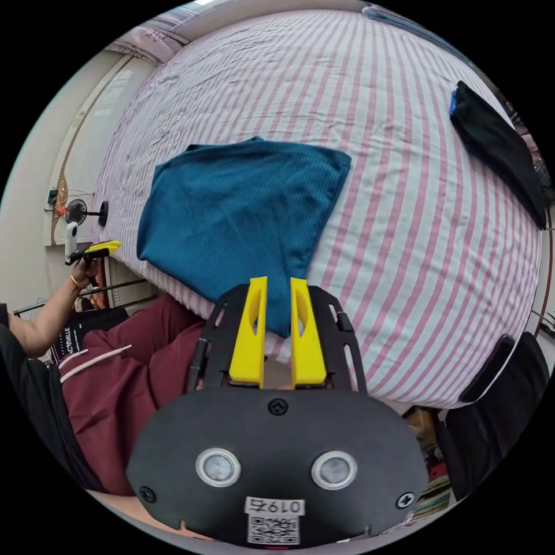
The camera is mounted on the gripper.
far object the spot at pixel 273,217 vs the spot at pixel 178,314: The spot at pixel 178,314
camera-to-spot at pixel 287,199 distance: 27.6 centimetres
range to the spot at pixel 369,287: 26.5 centimetres
